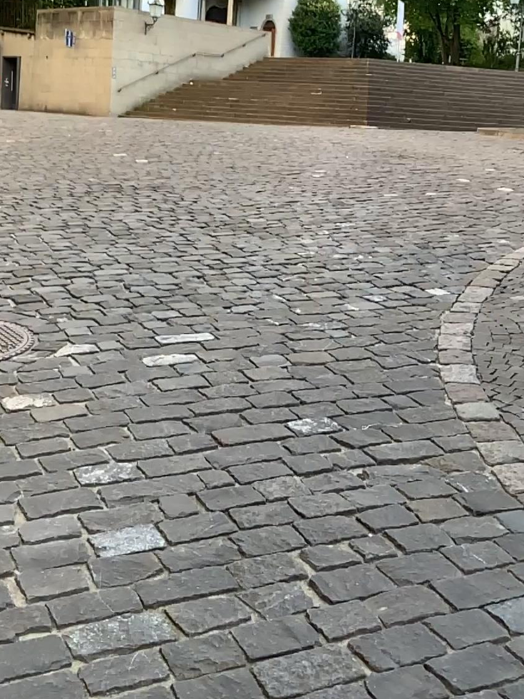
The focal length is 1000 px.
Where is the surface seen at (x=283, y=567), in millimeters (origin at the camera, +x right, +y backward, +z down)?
(57, -2713, 571)

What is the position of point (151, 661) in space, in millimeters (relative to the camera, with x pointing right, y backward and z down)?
(-241, -2284, 681)

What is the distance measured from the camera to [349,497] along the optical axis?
10.3ft

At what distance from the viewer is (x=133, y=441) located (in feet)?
11.3

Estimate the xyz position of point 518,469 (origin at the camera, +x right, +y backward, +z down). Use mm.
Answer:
(855, -3394, 397)

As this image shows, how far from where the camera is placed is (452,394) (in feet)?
13.4

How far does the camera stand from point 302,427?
3.68 m

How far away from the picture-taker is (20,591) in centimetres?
251

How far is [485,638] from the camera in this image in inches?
96.9

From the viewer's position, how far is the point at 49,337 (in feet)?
14.7

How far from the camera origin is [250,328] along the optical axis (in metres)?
4.81

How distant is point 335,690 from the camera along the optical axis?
7.32 ft
